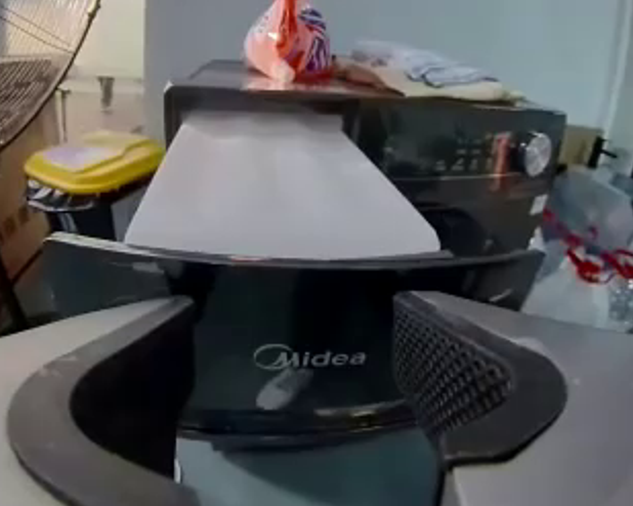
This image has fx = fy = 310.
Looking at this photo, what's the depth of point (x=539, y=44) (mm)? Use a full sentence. In camera coordinates, point (x=539, y=44) has a depth of 1021 millimetres.
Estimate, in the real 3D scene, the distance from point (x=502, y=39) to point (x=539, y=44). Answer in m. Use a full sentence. A string stretched from point (x=502, y=39) to point (x=539, y=44) would measure 0.244 metres.
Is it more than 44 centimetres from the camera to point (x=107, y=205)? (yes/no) yes
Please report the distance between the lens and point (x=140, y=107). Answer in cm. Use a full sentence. Looking through the camera, point (x=140, y=107) is about 104.9 centimetres away.
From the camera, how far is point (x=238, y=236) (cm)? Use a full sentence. From where the picture was taken, point (x=238, y=236) is about 13.0 centimetres away.
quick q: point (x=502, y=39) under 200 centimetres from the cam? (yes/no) yes
